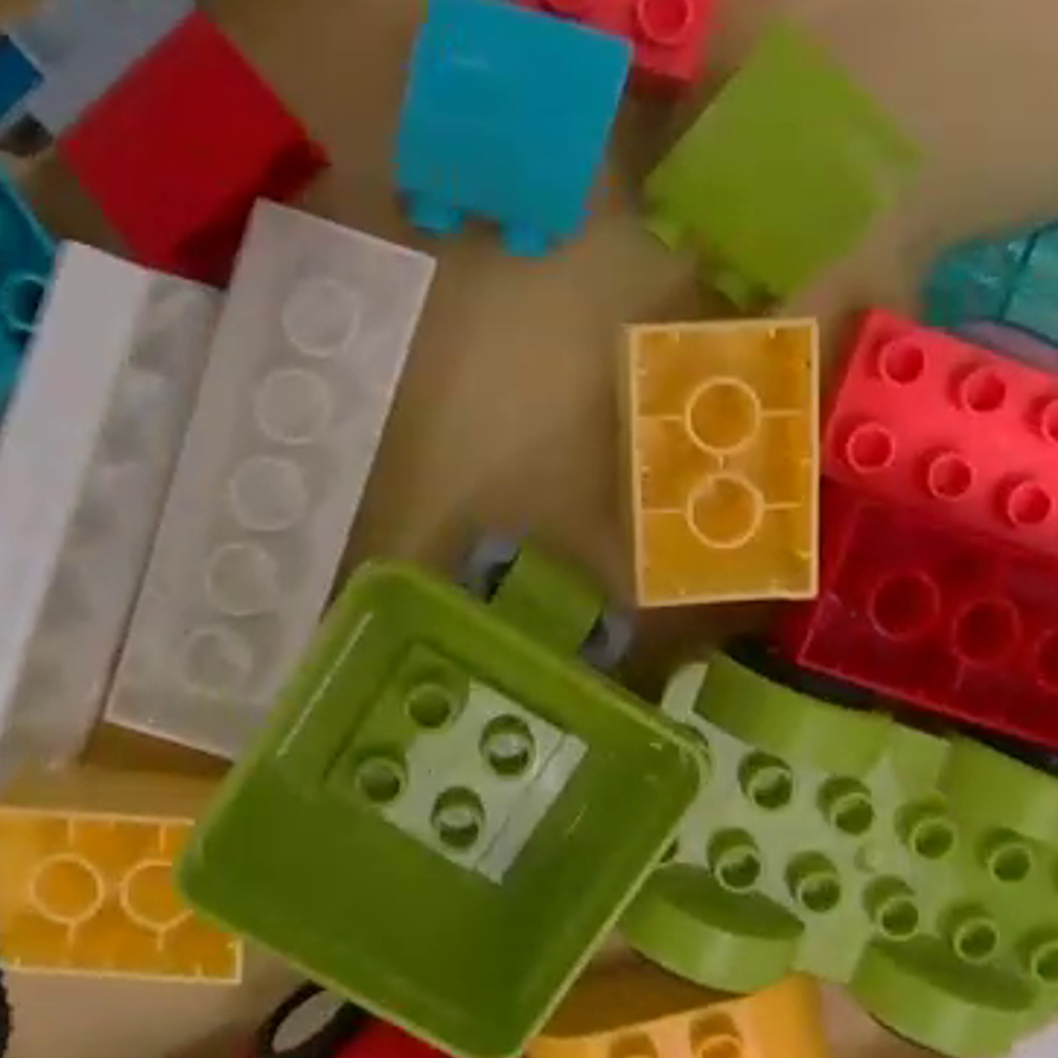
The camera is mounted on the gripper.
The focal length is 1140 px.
Would you mind estimating how wide the white brick seen at (x=275, y=482) is? I'd say 3.3 centimetres.
Would you mind estimating how wide the yellow block is? I'd say 3.3 centimetres.
Report the depth value at the green chassis. 20.8 centimetres, roughly.
Depth of the red brick seen at (x=995, y=435) from the viewer? The depth is 20.7 centimetres.
What's the camera depth reading for the green tub? I'd say 18.4 centimetres.
Guess how far the white brick seen at (x=275, y=482) is from the lens. That's 20.4 centimetres.
Find the depth of the yellow block. Close to 19.6 centimetres.
